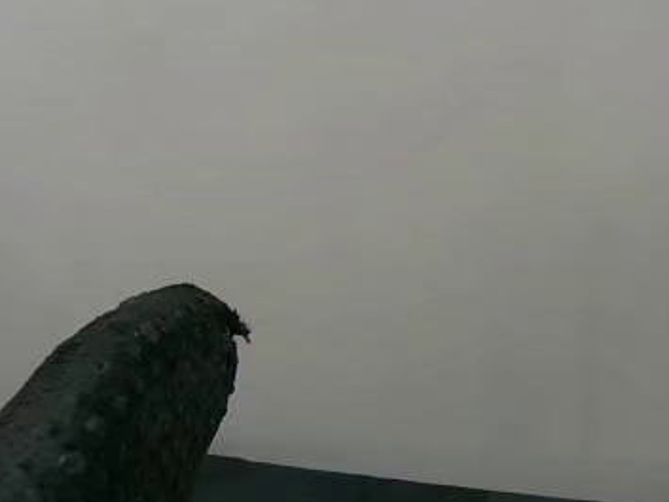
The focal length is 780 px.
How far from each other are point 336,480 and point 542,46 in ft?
1.026

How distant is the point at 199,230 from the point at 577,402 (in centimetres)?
24.8

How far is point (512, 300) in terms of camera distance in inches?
17.15

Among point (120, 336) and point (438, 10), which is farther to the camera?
point (438, 10)

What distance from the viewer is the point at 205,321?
0.090 metres

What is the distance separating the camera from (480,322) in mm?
447

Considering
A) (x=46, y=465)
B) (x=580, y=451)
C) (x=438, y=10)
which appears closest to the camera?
(x=46, y=465)

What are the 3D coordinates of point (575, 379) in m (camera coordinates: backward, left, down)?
(-0.447, -0.143, 0.077)

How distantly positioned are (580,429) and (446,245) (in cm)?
14.5

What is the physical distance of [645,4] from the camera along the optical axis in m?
0.355

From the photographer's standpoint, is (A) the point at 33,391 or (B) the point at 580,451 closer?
(A) the point at 33,391

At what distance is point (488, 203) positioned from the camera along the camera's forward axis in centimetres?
41.5

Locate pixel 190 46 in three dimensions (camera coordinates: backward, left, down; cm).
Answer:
(-42.1, 7.6, -11.0)

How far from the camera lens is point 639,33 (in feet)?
1.183

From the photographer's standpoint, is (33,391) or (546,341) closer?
(33,391)

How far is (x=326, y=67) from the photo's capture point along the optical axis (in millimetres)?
406

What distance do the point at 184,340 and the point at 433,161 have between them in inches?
13.41

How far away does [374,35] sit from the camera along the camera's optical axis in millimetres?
392

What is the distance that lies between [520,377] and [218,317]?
389 mm

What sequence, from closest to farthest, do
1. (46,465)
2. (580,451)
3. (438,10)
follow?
(46,465)
(438,10)
(580,451)

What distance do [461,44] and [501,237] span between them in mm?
108

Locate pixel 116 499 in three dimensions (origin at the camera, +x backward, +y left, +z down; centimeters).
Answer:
(-6.8, 1.8, 2.1)

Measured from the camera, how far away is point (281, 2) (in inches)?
15.69
